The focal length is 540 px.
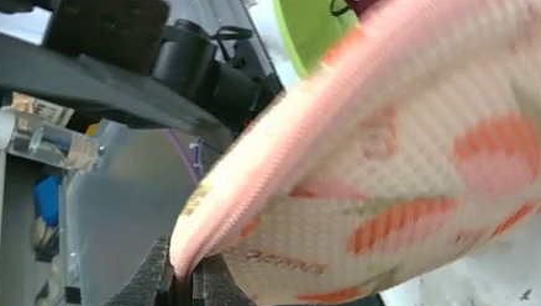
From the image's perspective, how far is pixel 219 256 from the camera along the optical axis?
123 mm

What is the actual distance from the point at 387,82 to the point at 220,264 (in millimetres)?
58

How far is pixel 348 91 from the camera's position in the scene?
12.5cm

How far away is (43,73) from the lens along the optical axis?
0.641ft

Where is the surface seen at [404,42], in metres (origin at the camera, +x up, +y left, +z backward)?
(0.025, -0.030, -0.128)

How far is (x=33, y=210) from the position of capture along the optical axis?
312.8 cm

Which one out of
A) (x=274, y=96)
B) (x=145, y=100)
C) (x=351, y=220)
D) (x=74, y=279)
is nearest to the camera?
(x=351, y=220)

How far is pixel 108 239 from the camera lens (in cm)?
83.9

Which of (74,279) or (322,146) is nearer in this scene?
(322,146)

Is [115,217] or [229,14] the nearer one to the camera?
[229,14]

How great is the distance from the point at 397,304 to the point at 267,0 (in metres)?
0.41

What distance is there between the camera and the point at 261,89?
60.8cm

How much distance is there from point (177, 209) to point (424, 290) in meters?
0.38

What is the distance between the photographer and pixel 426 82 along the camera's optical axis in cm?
13.6

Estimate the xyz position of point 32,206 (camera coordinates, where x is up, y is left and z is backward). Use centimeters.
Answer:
(-32.9, 146.4, -313.9)

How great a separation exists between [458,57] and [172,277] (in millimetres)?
87

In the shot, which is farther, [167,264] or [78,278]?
[78,278]

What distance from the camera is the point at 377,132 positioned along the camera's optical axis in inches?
5.40

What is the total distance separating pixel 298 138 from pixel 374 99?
0.074 ft

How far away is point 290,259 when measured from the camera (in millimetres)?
151

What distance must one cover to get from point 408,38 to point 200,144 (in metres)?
0.57

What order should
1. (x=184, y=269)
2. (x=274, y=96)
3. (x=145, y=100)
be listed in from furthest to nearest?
(x=274, y=96) → (x=145, y=100) → (x=184, y=269)

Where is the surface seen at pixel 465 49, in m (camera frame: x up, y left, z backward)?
(0.025, -0.047, -0.137)
